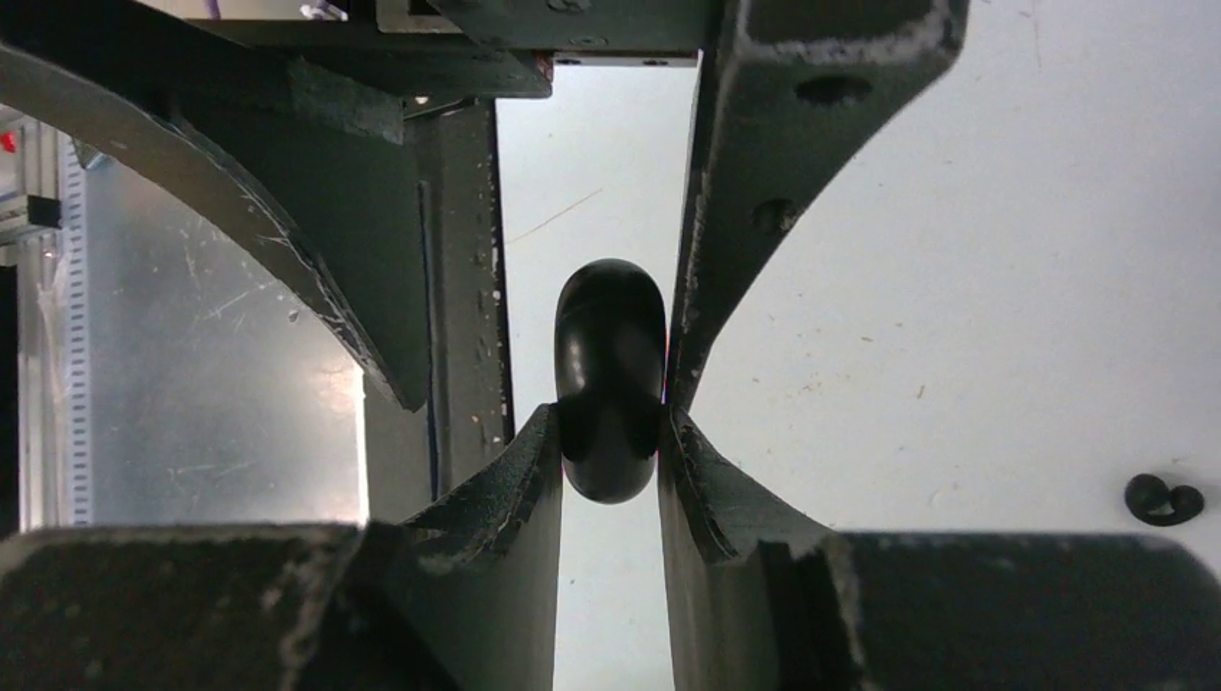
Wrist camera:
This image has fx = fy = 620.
(1) 6 centimeters: is the black charging case wider than that? Answer yes or no.
Solution: no
(2) What's the distance to the black charging case from the camera position? I need it in centimetres. Reply in plain English.
Solution: That's 12.6 centimeters.
(3) How far does the black charging case extend at its longest? I need it in centimetres. Reply in plain English.
Solution: I'd guess 5.9 centimeters.
